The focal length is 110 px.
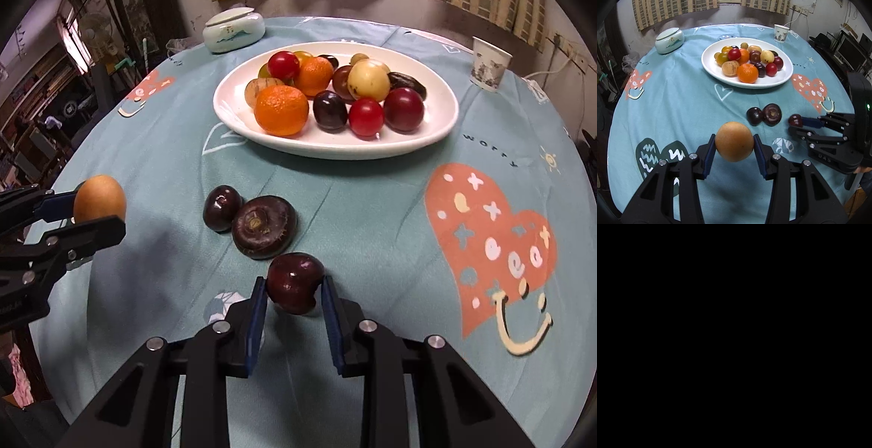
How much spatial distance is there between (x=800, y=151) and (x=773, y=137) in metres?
0.066

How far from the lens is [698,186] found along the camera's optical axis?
13.4 centimetres

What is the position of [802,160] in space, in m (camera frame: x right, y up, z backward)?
(0.134, -0.101, -0.159)

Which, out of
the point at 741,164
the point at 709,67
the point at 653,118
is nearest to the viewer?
the point at 741,164

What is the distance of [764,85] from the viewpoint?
0.194 metres

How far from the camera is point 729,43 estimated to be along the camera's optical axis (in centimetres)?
31.5

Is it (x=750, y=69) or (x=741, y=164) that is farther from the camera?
(x=750, y=69)

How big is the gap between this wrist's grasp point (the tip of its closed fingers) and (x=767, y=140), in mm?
82

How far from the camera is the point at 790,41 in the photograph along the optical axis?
1.324 feet

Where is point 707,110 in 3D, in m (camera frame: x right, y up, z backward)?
(-0.053, -0.002, -0.206)

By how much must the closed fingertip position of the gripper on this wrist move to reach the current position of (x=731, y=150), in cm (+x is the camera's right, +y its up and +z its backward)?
(-0.3, -0.5, 3.3)

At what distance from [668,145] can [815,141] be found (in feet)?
0.804

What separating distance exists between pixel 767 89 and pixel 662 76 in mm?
299

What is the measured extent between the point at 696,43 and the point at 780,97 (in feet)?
1.235

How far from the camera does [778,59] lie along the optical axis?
0.794 feet

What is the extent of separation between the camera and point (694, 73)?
0.254 m

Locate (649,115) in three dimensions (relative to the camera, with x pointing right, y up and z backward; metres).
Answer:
(-0.202, -0.014, -0.191)

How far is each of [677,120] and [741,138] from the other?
0.497 feet

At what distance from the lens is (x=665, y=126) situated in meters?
0.183

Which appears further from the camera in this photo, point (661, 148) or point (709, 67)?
point (709, 67)

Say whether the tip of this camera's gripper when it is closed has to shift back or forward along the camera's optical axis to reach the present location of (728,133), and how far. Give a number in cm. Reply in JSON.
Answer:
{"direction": "back", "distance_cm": 2.9}

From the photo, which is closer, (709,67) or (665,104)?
(665,104)

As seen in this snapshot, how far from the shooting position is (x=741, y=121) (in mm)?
197

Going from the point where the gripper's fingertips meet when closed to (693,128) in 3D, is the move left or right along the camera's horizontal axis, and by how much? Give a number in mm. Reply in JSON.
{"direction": "left", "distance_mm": 77}

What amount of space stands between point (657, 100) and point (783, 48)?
1.586ft

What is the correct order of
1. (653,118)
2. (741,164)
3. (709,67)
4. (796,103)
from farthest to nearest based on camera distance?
(709,67) → (796,103) → (653,118) → (741,164)

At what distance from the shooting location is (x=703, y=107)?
0.209 meters
